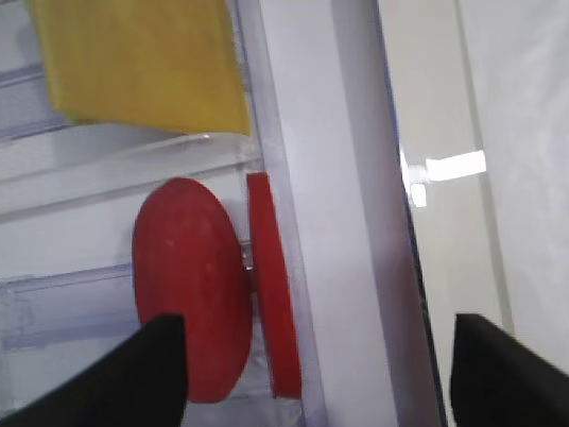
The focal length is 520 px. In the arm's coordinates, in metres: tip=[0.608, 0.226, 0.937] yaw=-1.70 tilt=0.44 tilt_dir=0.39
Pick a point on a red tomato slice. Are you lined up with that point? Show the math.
Red tomato slice: at (187, 257)
Going straight down, the gripper lands at: (376, 294)
Offset right in the image ~ -0.064 m
Offset up in the image ~ 0.018 m
Image right, in the arm's axes = (cos(yaw), sin(yaw)) = (cos(-1.70), sin(-1.70)) = (-0.129, -0.992)
Image up, in the arm's axes = (-sin(yaw), cos(yaw)) = (0.992, -0.129)
Move = offset right * image right + offset up * image up = -0.064 * (-0.129, -0.992) + 0.018 * (0.992, -0.129) = (0.026, 0.061) m
New position = tip + move = (0.608, 0.226) + (0.026, 0.061) = (0.634, 0.287) m
Length of the move = sqrt(0.026**2 + 0.061**2) = 0.066 m
Lined up (within 0.02 m)? 0.066 >= 0.02, so no
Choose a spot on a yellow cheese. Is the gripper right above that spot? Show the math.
Yellow cheese: at (140, 63)
Going straight down, the gripper lands at: (376, 294)
Offset right in the image ~ -0.079 m
Offset up in the image ~ 0.090 m
Image right, in the arm's axes = (cos(yaw), sin(yaw)) = (cos(-1.70), sin(-1.70)) = (-0.129, -0.992)
Image up, in the arm's axes = (-sin(yaw), cos(yaw)) = (0.992, -0.129)
Move = offset right * image right + offset up * image up = -0.079 * (-0.129, -0.992) + 0.090 * (0.992, -0.129) = (0.099, 0.067) m
New position = tip + move = (0.608, 0.226) + (0.099, 0.067) = (0.707, 0.293) m
Length of the move = sqrt(0.099**2 + 0.067**2) = 0.120 m
Lined up (within 0.02 m)? 0.120 >= 0.02, so no
